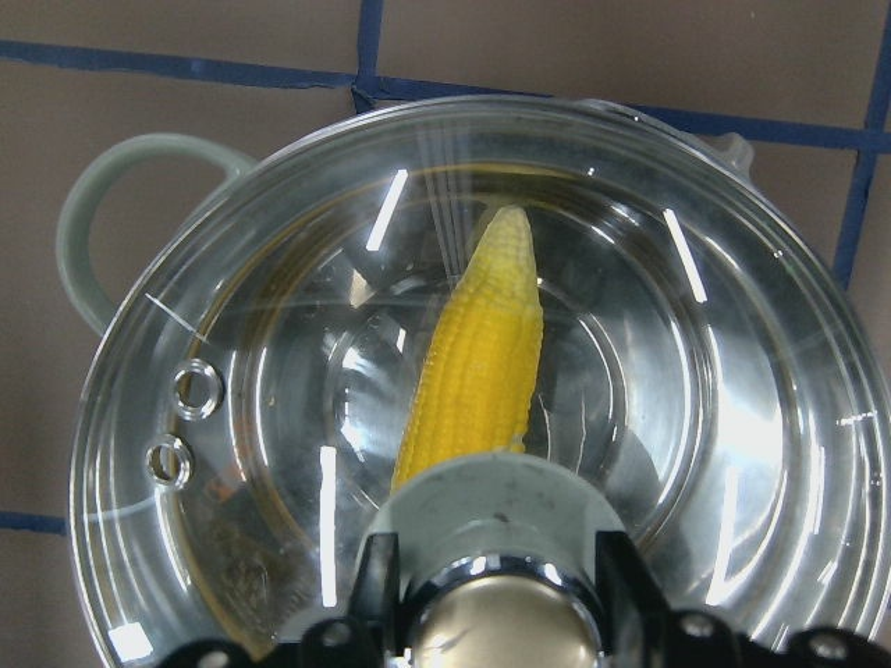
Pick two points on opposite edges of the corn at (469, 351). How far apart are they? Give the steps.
Real size ~ 4.0 cm
Edges: (432, 341), (536, 370)
Apparent size = sqrt((536 - 432)**2 + (370 - 341)**2) = 108 px
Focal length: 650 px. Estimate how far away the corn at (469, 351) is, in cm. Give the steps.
Depth = focal length * real size / apparent size = 650 * 4.0 / 108 = 24.1 cm
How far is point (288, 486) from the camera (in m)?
0.262
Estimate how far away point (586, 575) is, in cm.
14.1
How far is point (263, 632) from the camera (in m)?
0.230
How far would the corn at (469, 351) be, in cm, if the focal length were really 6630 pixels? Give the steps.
Depth = focal length * real size / apparent size = 6630 * 4.0 / 108 = 245.6 cm
